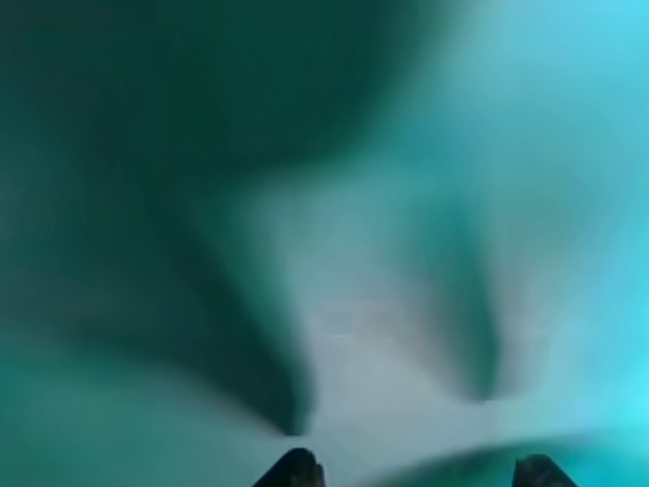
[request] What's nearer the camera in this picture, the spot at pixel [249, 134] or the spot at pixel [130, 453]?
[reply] Closer: the spot at pixel [249, 134]
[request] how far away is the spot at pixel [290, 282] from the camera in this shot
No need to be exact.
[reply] Approximately 4 in.
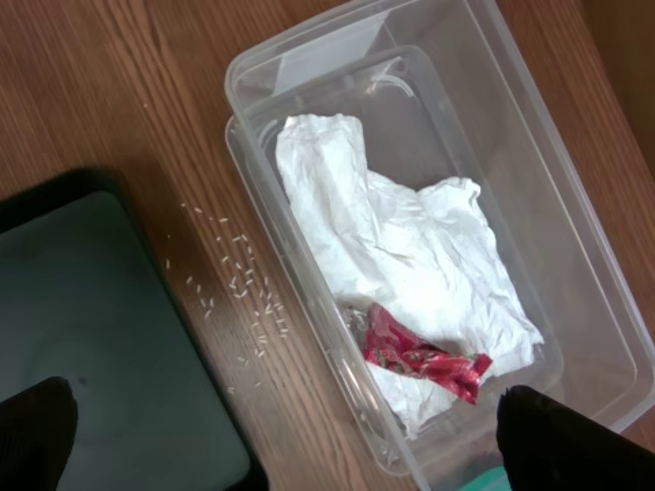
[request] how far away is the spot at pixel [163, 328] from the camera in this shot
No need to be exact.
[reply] Approximately 13 in.
